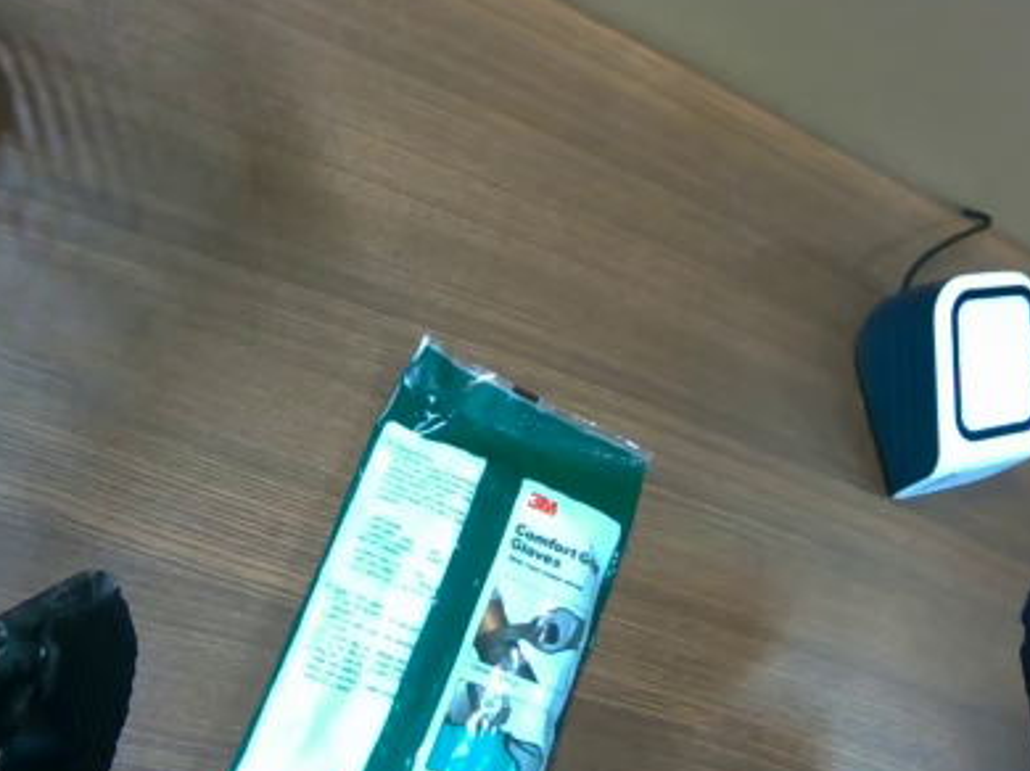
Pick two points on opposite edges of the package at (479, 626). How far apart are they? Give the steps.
Real size ≈ 12.8 cm
Edge pixels: (322, 560), (578, 667)
Size in the image = √((578 - 322)² + (667 - 560)²) = 277 px
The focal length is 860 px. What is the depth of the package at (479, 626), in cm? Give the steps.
Distance from the camera = focal length · real size / size in the image = 860 · 12.8 / 277 = 39.7 cm
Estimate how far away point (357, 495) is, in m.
0.394
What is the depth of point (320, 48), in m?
0.468
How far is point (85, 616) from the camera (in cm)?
7.6
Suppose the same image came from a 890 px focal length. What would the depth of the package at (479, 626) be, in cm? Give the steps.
Distance from the camera = focal length · real size / size in the image = 890 · 12.8 / 277 = 41.1 cm
